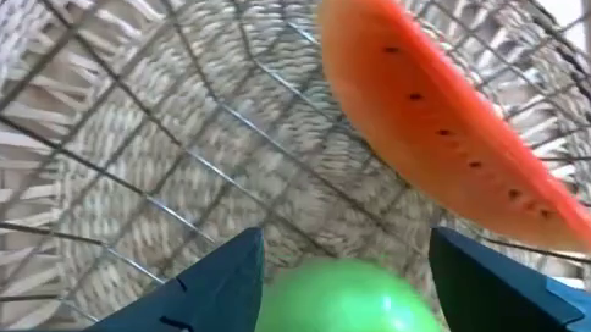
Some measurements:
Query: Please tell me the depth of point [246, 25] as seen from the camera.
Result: 8.7 in
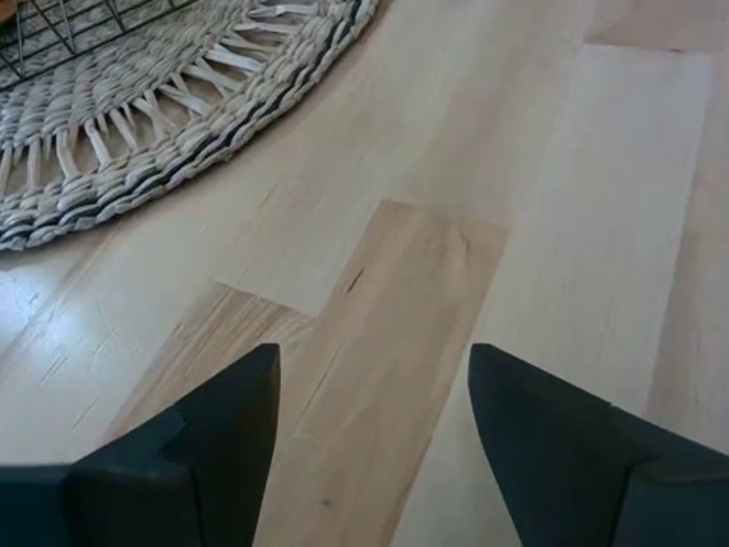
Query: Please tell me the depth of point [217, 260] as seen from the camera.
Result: 6.2 in
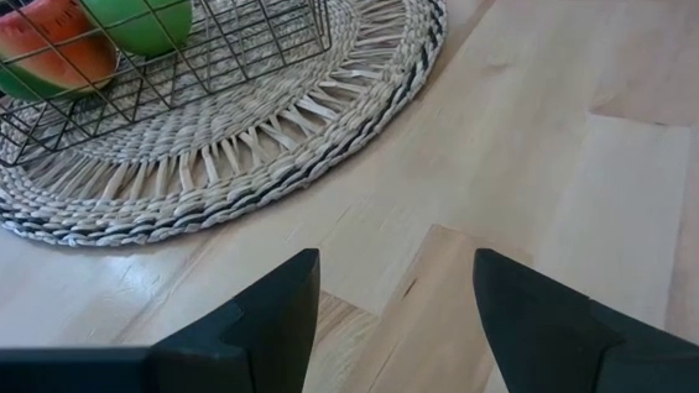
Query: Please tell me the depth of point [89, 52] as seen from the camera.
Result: 11.4 in
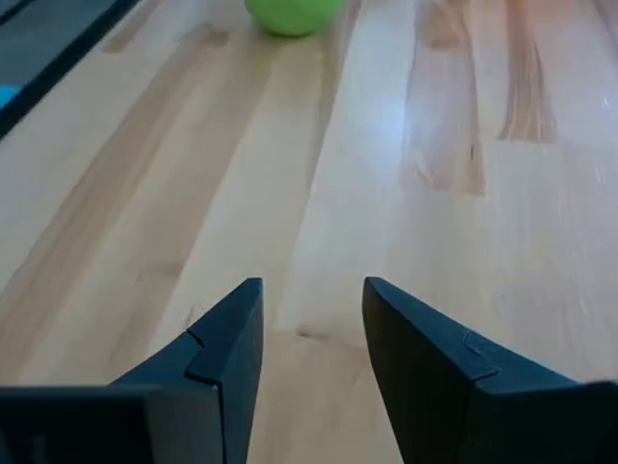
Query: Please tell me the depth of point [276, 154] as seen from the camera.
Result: 9.1 in
